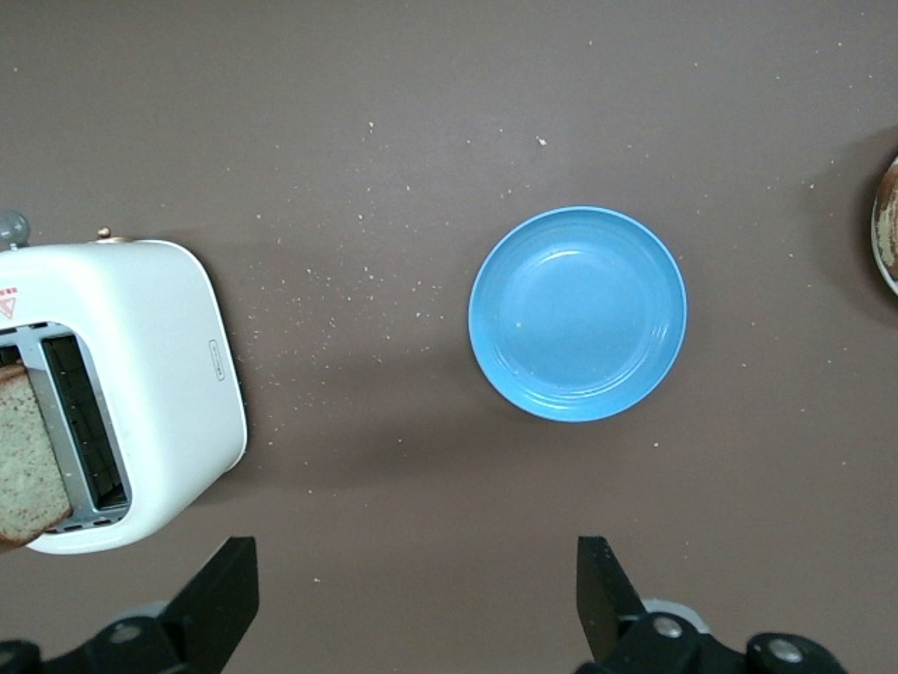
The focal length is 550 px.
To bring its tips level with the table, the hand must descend 36.6 cm.
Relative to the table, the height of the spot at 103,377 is 16.2 cm.
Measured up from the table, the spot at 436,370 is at 0.0 cm.
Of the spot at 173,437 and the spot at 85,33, the spot at 85,33 is lower.
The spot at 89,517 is 15.8 cm above the table.
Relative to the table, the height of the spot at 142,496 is 16.2 cm.
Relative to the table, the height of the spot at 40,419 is 15.9 cm.
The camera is 51.5 cm above the table.
